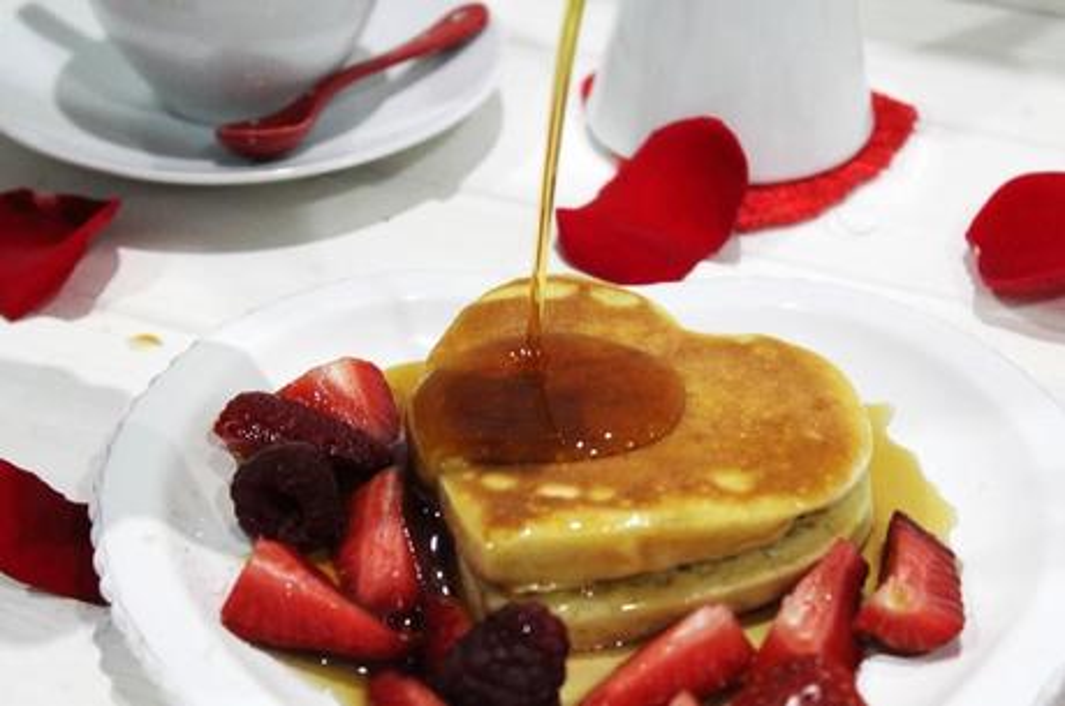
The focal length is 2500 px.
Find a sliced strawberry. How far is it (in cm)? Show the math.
Pixel: (302, 609)
Opposite edges: (237, 579), (401, 653)
Apparent size = √((401 − 237)² + (653 − 579)²) = 180 px
Real size ≈ 3.3 cm
Distance = focal length × real size ÷ apparent size = 2500 × 3.3 ÷ 180 = 45.8 cm
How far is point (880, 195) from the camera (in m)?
0.652
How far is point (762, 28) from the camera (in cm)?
63.2
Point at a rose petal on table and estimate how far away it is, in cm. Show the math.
Pixel: (660, 207)
Opposite edges: (582, 269), (739, 146)
Apparent size = √((739 − 582)² + (269 − 146)²) = 199 px
Real size ≈ 5.0 cm
Distance = focal length × real size ÷ apparent size = 2500 × 5.0 ÷ 199 = 62.8 cm
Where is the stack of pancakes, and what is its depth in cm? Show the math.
Pixel: (663, 491)
Opposite edges: (445, 501), (871, 450)
Apparent size = √((871 − 445)² + (501 − 450)²) = 429 px
Real size ≈ 8.2 cm
Distance = focal length × real size ÷ apparent size = 2500 × 8.2 ÷ 429 = 47.8 cm
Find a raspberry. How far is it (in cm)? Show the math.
Pixel: (297, 427)
Opposite edges: (218, 415), (390, 454)
Apparent size = √((390 − 218)² + (454 − 415)²) = 176 px
Real size ≈ 3.5 cm
Distance = focal length × real size ÷ apparent size = 2500 × 3.5 ÷ 176 = 49.7 cm
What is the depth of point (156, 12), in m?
0.629
